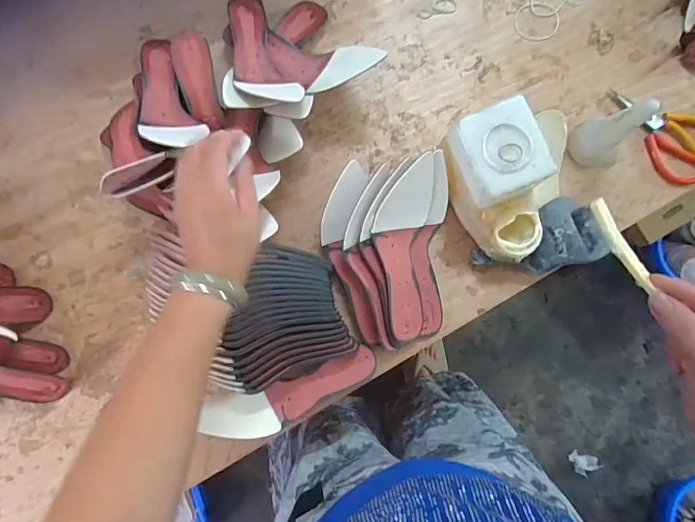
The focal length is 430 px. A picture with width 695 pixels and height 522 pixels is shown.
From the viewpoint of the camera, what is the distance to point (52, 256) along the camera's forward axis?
63.8 cm

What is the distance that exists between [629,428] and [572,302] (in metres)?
0.462

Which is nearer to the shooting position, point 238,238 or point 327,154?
point 238,238

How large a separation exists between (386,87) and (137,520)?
62.6cm

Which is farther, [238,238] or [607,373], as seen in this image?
[607,373]

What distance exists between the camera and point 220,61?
26.48 inches

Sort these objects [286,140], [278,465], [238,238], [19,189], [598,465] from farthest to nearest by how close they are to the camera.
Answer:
[598,465]
[278,465]
[19,189]
[286,140]
[238,238]

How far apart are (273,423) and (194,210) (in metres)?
0.361

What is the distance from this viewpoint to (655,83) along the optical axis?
689mm

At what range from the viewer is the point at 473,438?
701mm

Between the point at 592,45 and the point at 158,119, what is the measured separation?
2.221 feet

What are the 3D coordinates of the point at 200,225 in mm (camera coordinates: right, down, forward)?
(-130, -31, 377)

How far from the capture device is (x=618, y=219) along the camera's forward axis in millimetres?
674

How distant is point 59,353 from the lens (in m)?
0.619

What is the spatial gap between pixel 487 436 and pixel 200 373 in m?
0.528

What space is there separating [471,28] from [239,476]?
1451 millimetres

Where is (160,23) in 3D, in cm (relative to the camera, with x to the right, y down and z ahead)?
(-30.1, -38.3, 69.2)

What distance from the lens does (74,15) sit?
26.99 inches

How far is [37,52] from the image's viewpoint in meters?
0.675

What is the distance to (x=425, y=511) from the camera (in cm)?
33.4

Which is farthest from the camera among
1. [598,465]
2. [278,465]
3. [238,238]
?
[598,465]

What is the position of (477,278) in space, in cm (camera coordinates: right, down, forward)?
(19.8, 2.7, 64.8)

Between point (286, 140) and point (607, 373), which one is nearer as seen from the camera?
point (286, 140)
